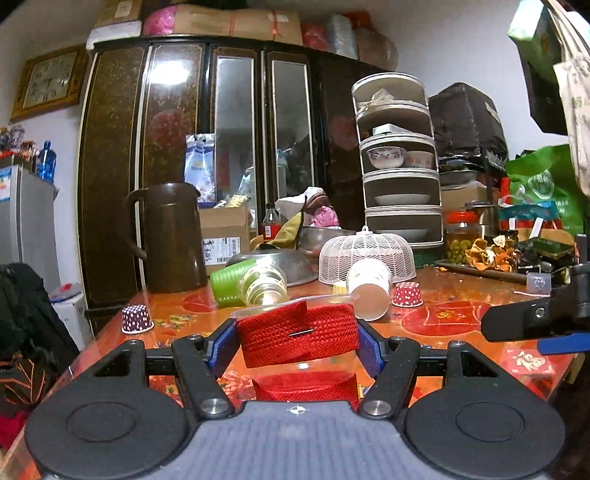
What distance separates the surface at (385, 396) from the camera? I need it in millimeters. 63 mm
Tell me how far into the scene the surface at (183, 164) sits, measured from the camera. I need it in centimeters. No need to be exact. 114 cm
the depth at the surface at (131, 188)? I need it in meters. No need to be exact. 1.05 m
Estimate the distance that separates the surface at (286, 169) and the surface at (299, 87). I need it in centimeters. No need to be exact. 52 cm
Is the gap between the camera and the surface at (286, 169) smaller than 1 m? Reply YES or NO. NO
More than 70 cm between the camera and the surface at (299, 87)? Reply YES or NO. YES
